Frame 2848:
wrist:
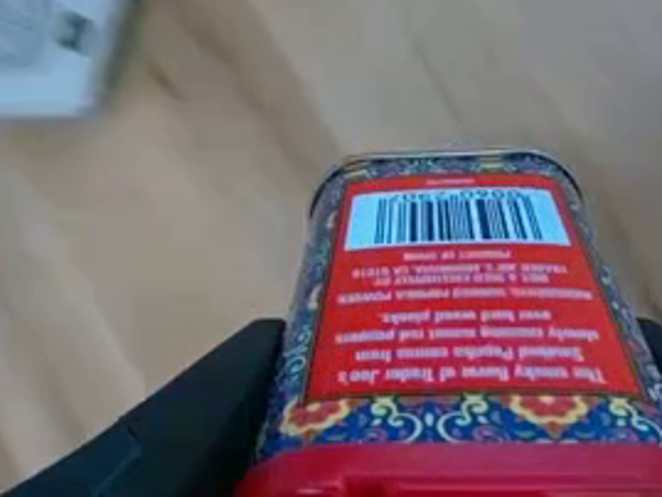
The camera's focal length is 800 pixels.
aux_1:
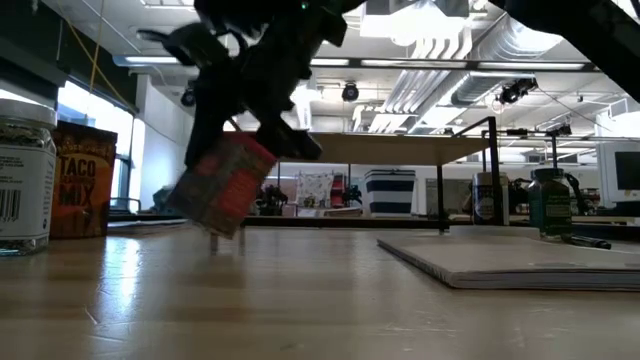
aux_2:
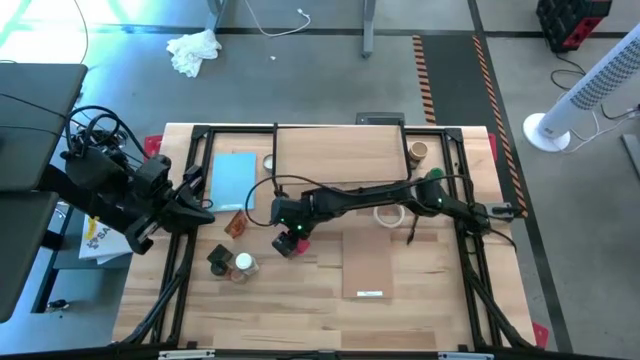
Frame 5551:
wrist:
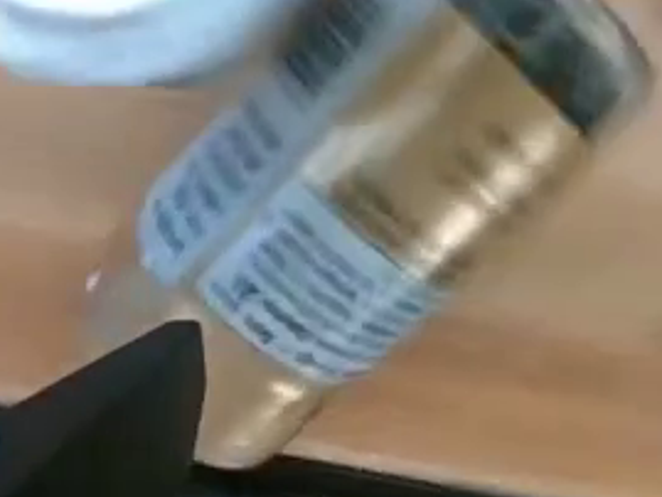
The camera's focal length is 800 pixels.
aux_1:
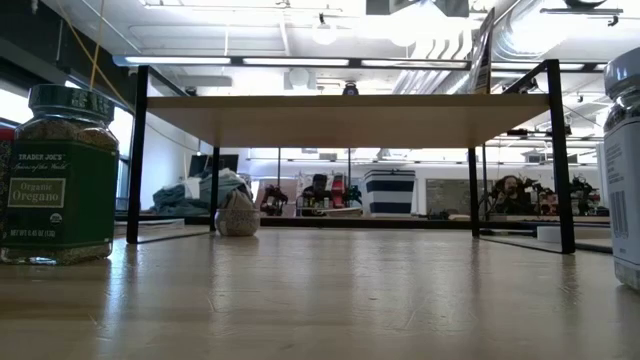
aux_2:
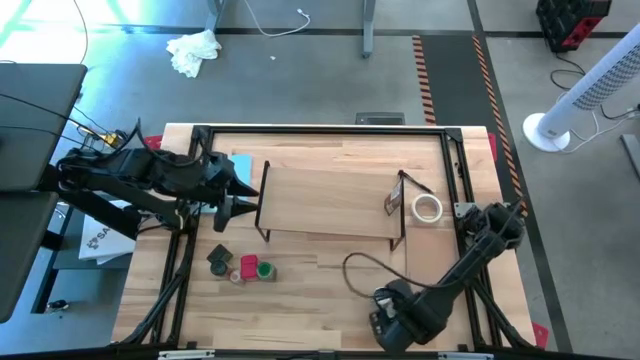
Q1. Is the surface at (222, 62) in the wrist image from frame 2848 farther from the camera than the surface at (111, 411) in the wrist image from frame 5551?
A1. yes

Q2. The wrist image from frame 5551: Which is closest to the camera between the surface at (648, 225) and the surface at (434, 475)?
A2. the surface at (648, 225)

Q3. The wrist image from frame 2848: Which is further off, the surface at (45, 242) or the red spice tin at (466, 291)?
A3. the surface at (45, 242)

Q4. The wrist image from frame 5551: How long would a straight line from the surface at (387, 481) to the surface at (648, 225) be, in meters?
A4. 0.100 meters

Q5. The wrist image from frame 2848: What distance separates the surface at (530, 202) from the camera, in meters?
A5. 0.099 meters

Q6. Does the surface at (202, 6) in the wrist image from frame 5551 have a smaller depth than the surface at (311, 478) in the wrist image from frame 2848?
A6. no

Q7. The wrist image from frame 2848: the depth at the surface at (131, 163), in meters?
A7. 0.221 meters

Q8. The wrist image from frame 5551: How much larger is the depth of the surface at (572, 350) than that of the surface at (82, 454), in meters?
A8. 0.132 meters

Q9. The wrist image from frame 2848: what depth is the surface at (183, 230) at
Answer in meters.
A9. 0.216 meters

